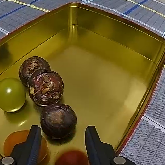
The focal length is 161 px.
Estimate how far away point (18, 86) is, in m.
0.16
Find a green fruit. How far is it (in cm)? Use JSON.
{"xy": [9, 94], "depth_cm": 15.7}
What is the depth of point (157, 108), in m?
0.17
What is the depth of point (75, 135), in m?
0.16
